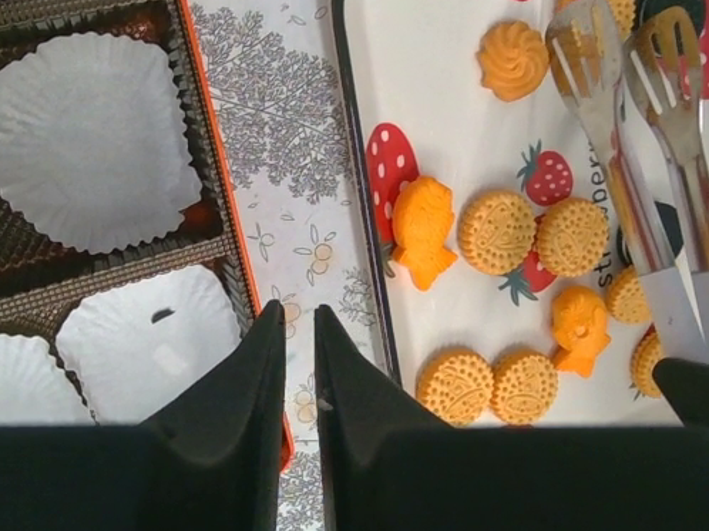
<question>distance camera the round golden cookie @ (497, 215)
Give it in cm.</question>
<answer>The camera is 34.2 cm from the round golden cookie @ (497, 215).</answer>
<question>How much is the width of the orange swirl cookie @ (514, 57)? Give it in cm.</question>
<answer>It's about 4.0 cm across.</answer>
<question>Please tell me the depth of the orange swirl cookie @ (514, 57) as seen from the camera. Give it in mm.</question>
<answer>Somewhere near 327 mm.</answer>
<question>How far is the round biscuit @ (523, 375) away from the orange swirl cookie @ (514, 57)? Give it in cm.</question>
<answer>Just about 18.6 cm.</answer>
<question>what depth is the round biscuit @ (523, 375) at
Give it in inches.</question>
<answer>14.6 in.</answer>
